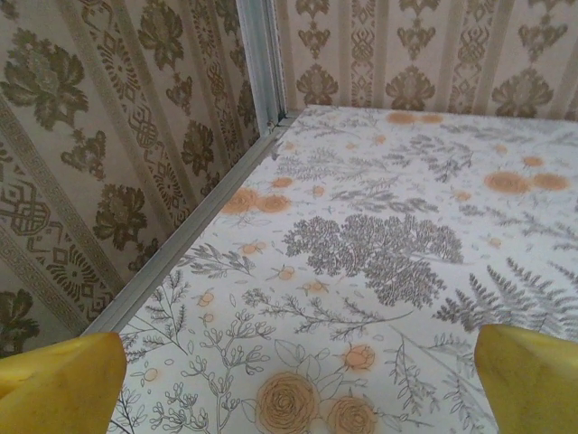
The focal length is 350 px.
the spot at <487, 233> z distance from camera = 31.0 centimeters
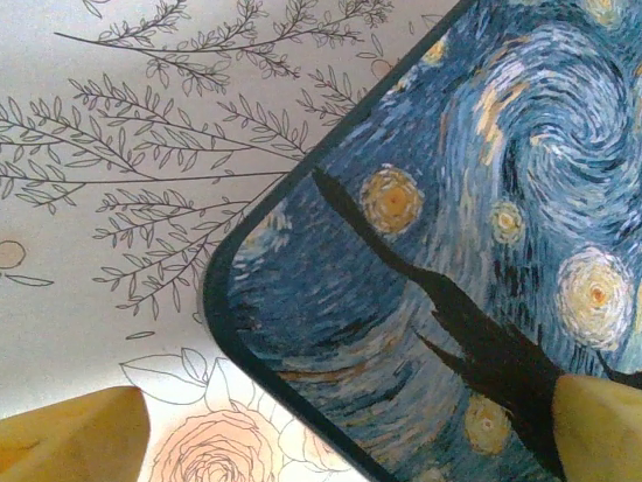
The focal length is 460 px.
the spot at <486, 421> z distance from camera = 8.6 centimeters
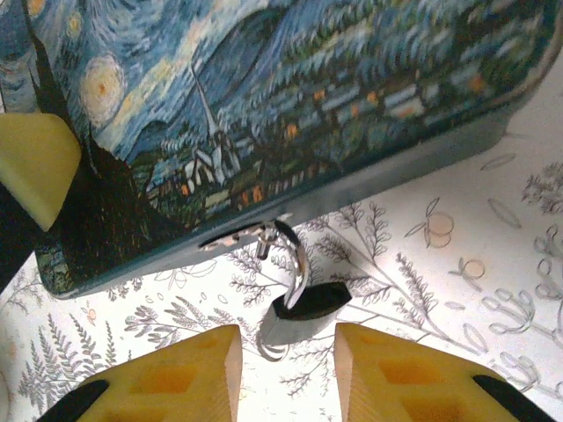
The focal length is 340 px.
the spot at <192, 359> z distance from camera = 7.2 centimeters
